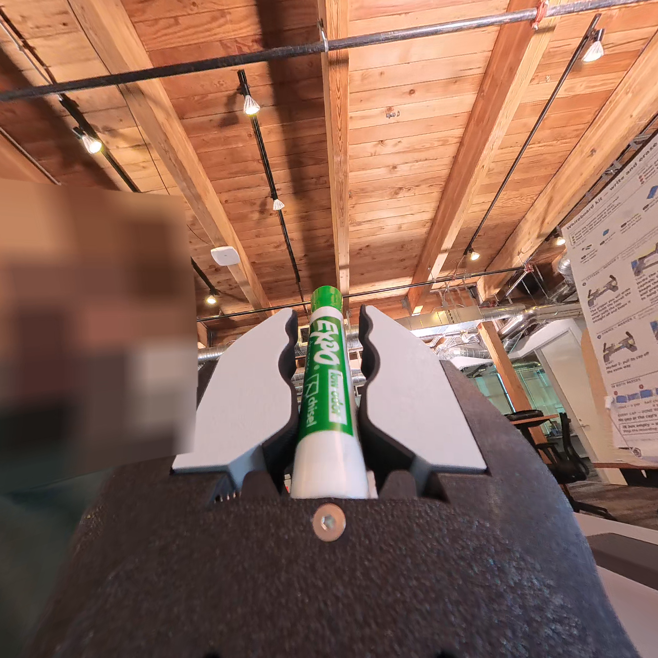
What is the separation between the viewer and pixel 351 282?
14.334ft

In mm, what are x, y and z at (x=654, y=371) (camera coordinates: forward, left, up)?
(375, -441, -58)

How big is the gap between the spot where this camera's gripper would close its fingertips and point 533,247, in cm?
451.6

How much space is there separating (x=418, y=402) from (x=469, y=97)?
122.89 inches

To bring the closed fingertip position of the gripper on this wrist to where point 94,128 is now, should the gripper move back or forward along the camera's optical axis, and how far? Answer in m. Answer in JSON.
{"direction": "forward", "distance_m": 1.905}

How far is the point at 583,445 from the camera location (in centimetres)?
471.9

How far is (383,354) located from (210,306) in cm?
460.4

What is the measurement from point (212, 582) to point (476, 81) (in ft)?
10.321

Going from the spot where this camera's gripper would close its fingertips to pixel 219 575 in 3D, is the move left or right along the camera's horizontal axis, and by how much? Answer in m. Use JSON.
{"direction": "left", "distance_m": 0.017}

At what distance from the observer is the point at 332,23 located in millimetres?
1490

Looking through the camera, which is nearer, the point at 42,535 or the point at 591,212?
the point at 42,535

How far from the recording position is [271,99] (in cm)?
205.9

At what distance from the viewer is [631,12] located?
1.948 meters

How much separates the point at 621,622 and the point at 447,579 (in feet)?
1.642

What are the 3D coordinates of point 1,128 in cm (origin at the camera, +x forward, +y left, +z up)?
(197.5, 234.5, 143.8)

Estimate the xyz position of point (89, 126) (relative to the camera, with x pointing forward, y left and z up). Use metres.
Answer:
(1.954, 1.697, 1.432)

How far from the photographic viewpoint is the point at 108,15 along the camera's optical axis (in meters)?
1.426

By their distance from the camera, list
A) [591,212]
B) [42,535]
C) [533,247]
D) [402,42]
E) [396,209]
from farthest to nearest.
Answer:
[533,247], [396,209], [402,42], [591,212], [42,535]

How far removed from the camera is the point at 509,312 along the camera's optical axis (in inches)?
172.40

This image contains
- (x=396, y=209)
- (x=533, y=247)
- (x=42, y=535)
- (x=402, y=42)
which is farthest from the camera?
(x=533, y=247)

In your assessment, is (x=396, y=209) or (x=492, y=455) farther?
(x=396, y=209)

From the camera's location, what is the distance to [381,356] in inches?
3.76

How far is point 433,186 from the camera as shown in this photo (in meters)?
2.999

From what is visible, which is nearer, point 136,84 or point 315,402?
point 315,402

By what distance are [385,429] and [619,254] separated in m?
0.614

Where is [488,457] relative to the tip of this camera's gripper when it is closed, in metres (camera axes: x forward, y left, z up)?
(-0.080, -0.037, -0.038)

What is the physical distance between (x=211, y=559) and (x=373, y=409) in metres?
0.047
